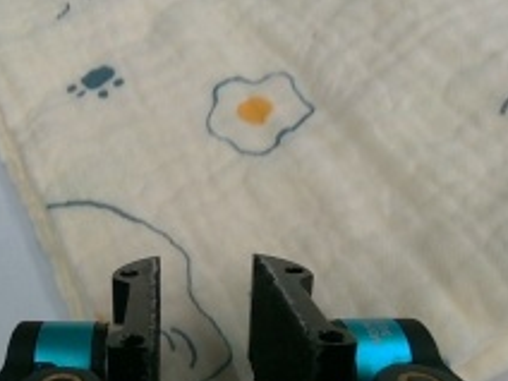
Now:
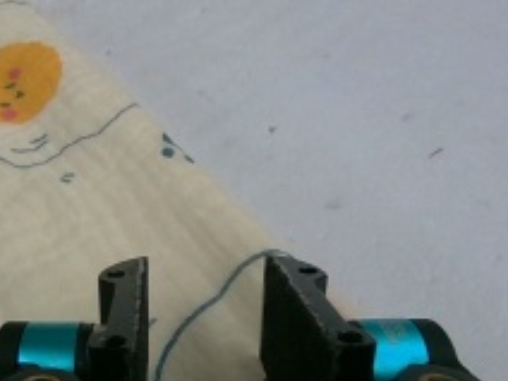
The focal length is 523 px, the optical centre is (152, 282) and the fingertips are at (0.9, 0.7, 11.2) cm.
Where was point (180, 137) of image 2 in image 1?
out of view
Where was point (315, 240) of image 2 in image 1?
out of view
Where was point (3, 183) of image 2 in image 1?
[320, 3]
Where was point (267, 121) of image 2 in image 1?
out of view
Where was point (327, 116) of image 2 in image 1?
out of view
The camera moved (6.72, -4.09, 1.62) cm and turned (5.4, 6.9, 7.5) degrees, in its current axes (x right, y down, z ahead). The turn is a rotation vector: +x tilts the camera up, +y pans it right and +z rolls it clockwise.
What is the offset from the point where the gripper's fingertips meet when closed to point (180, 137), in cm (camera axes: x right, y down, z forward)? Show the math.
Same point in image 1: out of view, so can't triangulate
Depth: about 15.5 cm
Right of the camera = (x - centre x) * depth / focal length = (180 - 152) * 15.5 / 523 = 0.8 cm
Down from the camera = (y - centre y) * depth / focal length = (137 - 282) * 15.5 / 523 = -4.3 cm
Offset = (right, down, depth) - fingertips = (0.8, -4.3, 15.5) - (0.9, 0.7, 11.2) = (-0.1, -5.0, 4.3) cm
Between the fingers? no
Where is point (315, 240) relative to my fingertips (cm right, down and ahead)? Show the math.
Same point in image 1: out of view, so can't triangulate
Depth: about 13.1 cm
Right of the camera = (x - centre x) * depth / focal length = (315 - 152) * 13.1 / 523 = 4.1 cm
Down from the camera = (y - centre y) * depth / focal length = (240 - 282) * 13.1 / 523 = -1.1 cm
Offset = (right, down, depth) - fingertips = (4.1, -1.1, 13.1) - (0.9, 0.7, 11.2) = (3.2, -1.8, 1.9) cm
Between the fingers? no
